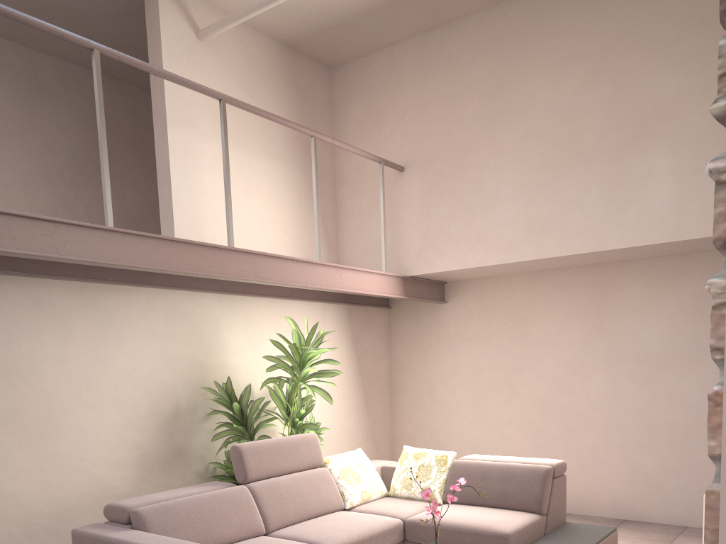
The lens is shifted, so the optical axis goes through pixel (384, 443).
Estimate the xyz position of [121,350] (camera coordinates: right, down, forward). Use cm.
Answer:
(-181, -64, 443)

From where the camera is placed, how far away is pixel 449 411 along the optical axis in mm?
6614

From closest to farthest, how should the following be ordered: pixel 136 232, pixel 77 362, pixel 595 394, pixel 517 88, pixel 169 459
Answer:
pixel 136 232 < pixel 77 362 < pixel 169 459 < pixel 517 88 < pixel 595 394

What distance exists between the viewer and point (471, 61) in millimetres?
5320

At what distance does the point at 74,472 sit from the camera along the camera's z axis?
420cm

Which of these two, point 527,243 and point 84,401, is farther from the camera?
point 527,243

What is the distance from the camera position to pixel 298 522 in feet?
14.1

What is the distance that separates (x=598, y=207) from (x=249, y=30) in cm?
323

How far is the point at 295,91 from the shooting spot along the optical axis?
5788mm

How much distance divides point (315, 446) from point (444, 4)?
12.0 ft

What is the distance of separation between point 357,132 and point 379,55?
0.66m

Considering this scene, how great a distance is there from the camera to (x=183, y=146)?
4867 mm

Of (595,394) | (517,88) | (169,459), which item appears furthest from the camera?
(595,394)

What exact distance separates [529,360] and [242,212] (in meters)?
2.88

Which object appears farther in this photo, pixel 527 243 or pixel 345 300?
pixel 345 300

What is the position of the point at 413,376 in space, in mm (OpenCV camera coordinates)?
(307, -713, 6827)

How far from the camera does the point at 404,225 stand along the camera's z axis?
5883mm

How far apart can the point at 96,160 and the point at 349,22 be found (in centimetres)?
269

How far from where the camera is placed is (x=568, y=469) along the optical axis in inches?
234

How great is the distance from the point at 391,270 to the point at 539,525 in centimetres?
292

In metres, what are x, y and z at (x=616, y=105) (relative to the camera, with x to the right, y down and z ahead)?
(1.69, -2.48, 4.70)

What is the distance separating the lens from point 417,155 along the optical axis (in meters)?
5.72

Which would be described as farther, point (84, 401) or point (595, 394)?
point (595, 394)
